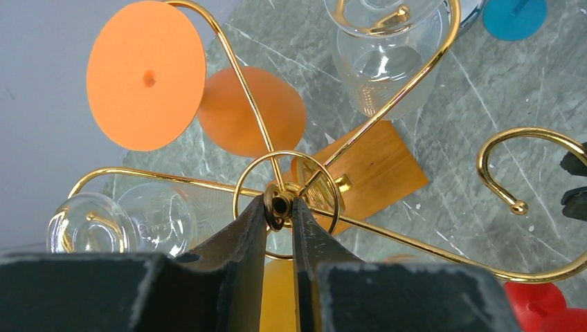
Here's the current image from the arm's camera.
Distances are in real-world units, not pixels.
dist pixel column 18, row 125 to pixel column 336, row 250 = 0.51 meters
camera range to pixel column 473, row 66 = 0.42 meters
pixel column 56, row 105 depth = 0.42 meters
